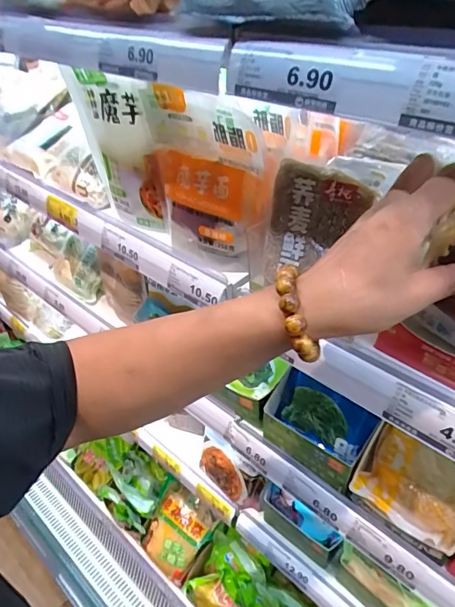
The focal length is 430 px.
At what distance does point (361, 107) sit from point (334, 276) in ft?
0.36

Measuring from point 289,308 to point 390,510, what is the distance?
35.9 cm

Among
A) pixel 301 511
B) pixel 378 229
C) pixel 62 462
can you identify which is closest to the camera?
pixel 378 229

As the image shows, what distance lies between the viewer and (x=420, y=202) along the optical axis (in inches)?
10.94

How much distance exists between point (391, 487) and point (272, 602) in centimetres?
51.5

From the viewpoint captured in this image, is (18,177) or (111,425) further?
(18,177)

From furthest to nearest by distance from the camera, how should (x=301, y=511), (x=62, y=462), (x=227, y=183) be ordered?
(x=62, y=462), (x=301, y=511), (x=227, y=183)

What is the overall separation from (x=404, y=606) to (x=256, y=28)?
740 millimetres

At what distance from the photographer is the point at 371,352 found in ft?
1.30

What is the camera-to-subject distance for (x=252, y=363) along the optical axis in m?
0.33

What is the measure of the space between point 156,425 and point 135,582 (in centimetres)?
45.6

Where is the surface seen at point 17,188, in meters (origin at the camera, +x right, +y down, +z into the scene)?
(-0.383, -0.210, 0.788)

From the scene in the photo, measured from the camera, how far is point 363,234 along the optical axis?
29.2 centimetres

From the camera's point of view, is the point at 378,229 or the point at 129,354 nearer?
the point at 378,229

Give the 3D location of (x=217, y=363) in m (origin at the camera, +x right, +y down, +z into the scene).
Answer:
(-0.007, 0.045, 0.326)

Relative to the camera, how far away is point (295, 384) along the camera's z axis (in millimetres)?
589

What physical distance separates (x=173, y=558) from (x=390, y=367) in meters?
0.84

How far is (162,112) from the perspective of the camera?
48.0cm

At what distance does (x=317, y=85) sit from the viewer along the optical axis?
0.29 metres

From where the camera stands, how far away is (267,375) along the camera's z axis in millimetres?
649

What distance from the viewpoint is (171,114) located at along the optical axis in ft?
1.56

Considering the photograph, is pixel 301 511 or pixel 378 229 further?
pixel 301 511

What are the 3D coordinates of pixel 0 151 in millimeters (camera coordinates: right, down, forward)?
(-444, -298, 846)
